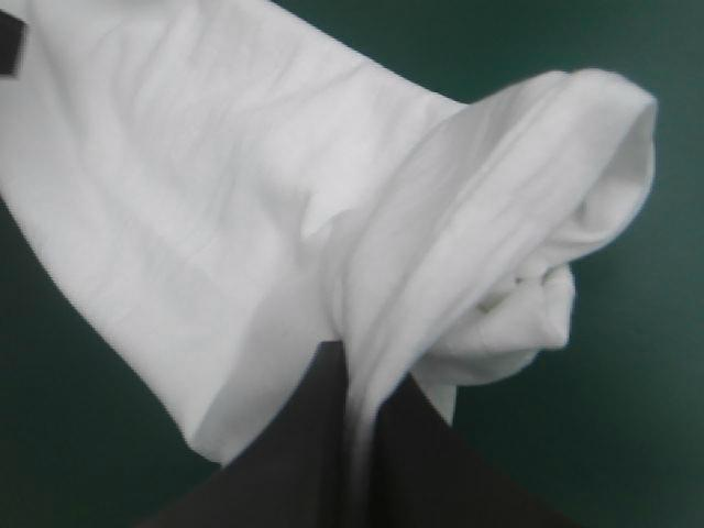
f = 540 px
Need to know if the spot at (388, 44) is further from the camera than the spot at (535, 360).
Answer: yes
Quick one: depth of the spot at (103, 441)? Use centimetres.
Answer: ~24.3 centimeters
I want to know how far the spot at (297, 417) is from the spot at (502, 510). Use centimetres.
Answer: ~3.5 centimeters
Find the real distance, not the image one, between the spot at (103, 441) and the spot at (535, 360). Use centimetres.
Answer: ~18.8 centimeters
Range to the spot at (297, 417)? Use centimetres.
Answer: ~8.6 centimeters
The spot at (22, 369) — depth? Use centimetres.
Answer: ~27.0 centimeters
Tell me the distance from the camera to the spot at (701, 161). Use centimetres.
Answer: ~17.0 centimeters
